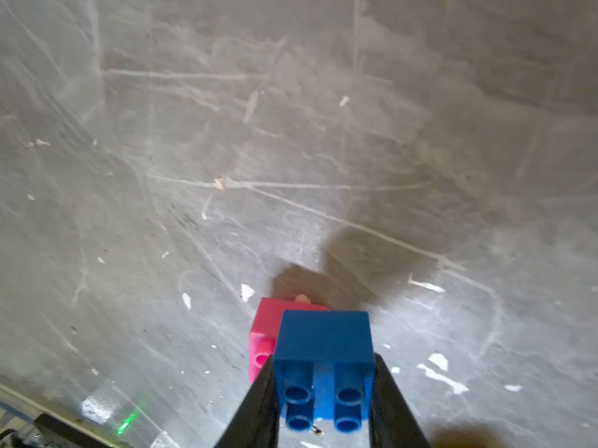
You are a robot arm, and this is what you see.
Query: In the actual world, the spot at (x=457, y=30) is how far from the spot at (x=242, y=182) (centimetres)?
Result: 8.4 centimetres
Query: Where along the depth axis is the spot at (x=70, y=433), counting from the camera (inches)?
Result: 12.0 inches
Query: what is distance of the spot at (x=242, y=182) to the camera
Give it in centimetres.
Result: 10.6 centimetres
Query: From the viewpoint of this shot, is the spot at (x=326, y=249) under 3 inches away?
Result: no
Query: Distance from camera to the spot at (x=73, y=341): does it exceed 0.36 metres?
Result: no
